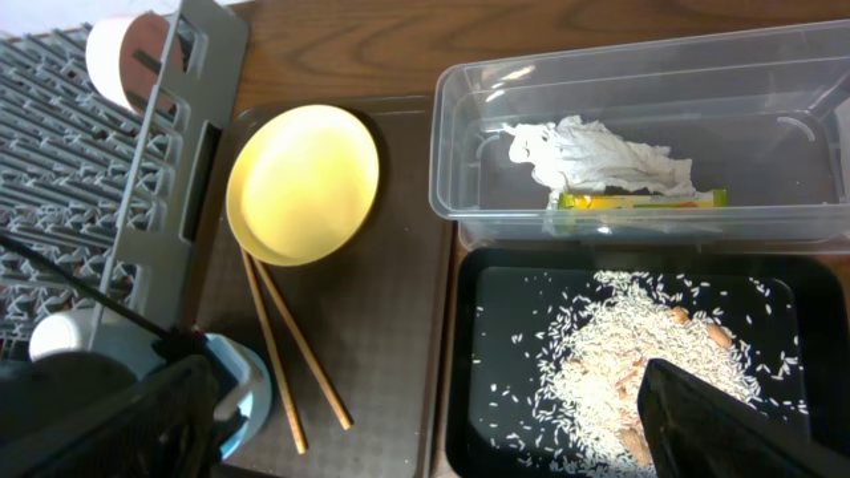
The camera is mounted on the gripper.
1. Looking at the image, how far left or right of the fingertips is the shallow black tray at column 804, row 286? I need it in millimeters. Roughly is fine. Answer in JSON. Count right as positive.
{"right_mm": 291}
2. How far forward is the shallow black tray at column 804, row 286, measured from the fingertips along where the gripper points? I need it in millimeters. Roughly is fine. Answer in JSON.
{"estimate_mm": 211}
